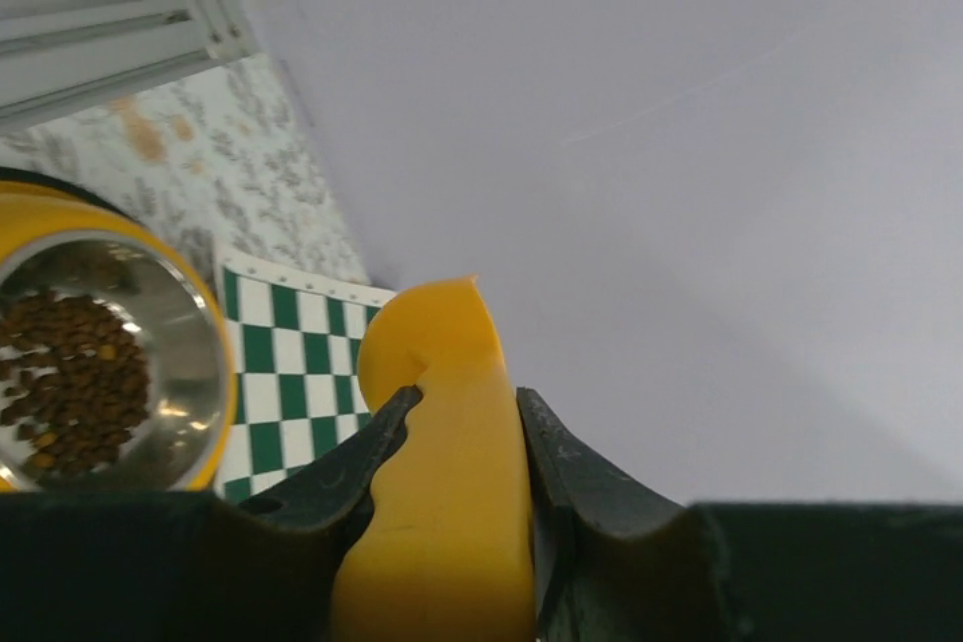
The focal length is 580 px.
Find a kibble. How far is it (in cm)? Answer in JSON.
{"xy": [76, 407], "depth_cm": 28.1}
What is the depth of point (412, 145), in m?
0.55
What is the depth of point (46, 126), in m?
0.31
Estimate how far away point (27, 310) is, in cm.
27.3
